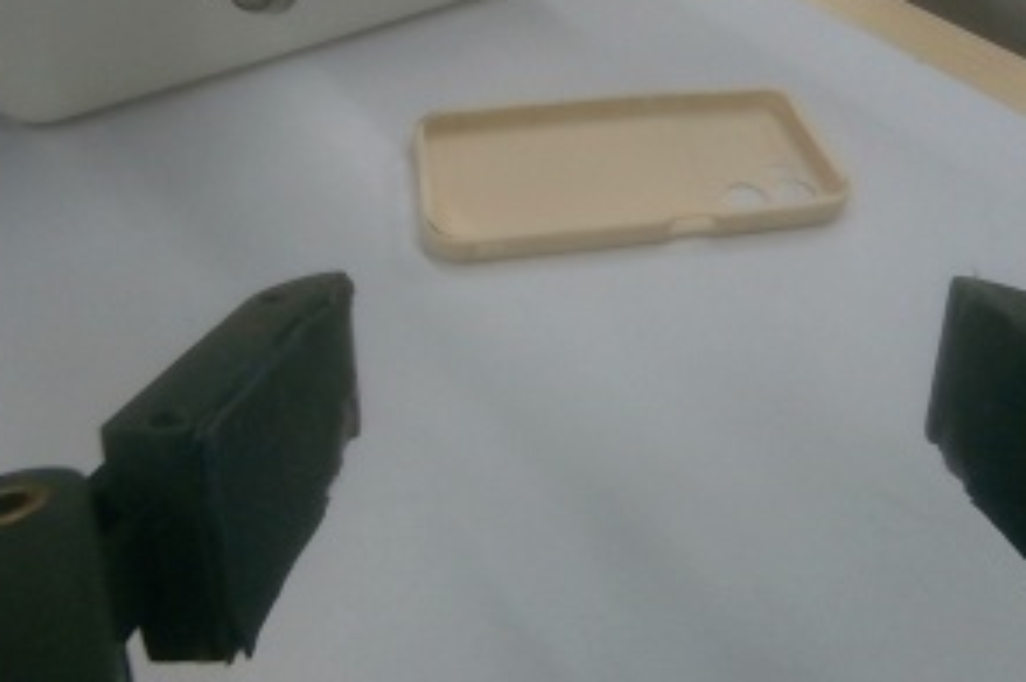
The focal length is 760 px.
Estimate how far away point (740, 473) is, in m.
0.222
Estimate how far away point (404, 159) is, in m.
0.313
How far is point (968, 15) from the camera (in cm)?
191.7
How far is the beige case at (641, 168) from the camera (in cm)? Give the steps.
Physical size: about 16.6 cm
Edge pixels: (422, 190), (823, 150)
Size in the image = sqrt((823 - 422)^2 + (190 - 150)^2) = 403 px
Depth = focal length * physical size / size in the image = 760 * 16.6 / 403 = 31.3 cm
